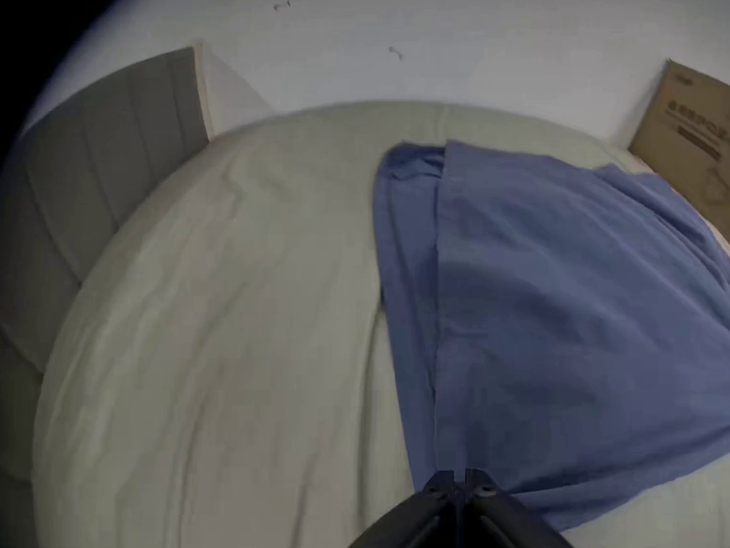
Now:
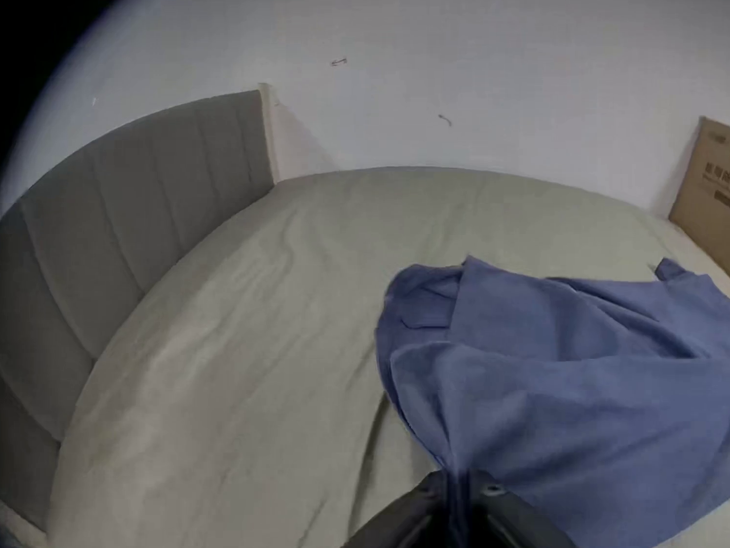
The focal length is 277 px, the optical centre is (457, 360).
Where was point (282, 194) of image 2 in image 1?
[220, 144]
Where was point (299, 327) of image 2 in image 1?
[257, 258]
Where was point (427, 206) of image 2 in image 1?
[383, 132]
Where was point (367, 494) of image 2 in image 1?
[376, 433]
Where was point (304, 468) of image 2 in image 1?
[288, 418]
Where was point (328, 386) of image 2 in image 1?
[303, 313]
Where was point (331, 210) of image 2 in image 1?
[278, 147]
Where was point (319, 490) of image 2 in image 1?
[313, 441]
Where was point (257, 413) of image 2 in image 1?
[219, 364]
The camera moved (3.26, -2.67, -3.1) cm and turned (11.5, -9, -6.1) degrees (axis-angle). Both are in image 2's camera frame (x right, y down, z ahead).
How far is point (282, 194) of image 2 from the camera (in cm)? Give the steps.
In image 1: (220, 144)
Lens distortion: too large to triangulate
Depth by eye ~ 57.3 cm
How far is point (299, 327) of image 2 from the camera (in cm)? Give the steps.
In image 1: (257, 258)
Lens distortion: too large to triangulate
Depth by eye ~ 24.9 cm
